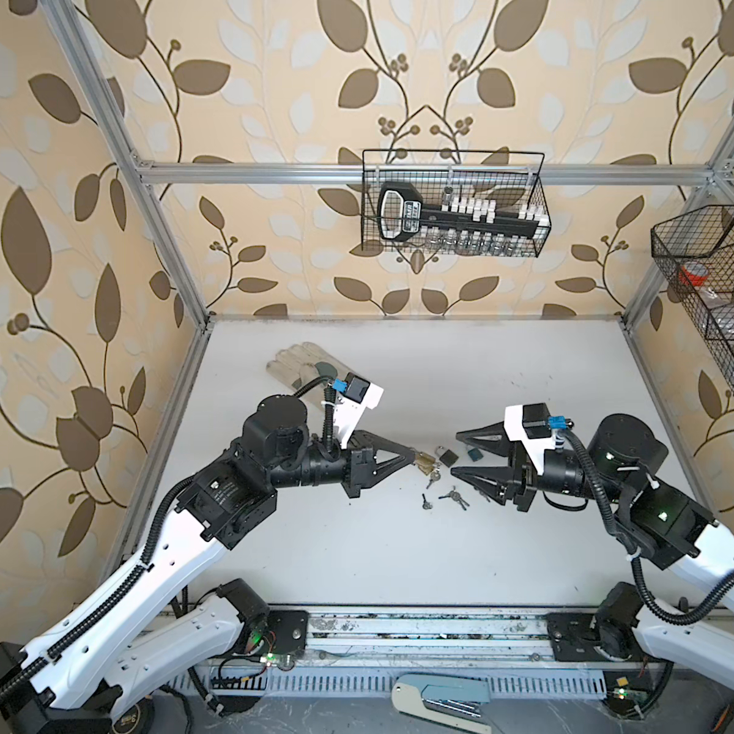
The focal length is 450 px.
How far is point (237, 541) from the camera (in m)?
0.500
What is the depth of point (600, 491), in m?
0.403
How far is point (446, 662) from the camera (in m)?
0.731
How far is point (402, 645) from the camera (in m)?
0.745
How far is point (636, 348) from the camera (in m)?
1.220
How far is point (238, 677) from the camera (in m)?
0.740
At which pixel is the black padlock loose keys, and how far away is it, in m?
(455, 495), 0.907 m
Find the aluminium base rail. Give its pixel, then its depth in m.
(338, 637), 0.763 m
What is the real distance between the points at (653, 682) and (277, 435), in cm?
72.2
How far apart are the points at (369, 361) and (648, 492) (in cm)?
72.3
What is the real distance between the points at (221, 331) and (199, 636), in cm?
81.5
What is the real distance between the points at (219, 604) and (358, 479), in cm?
30.4
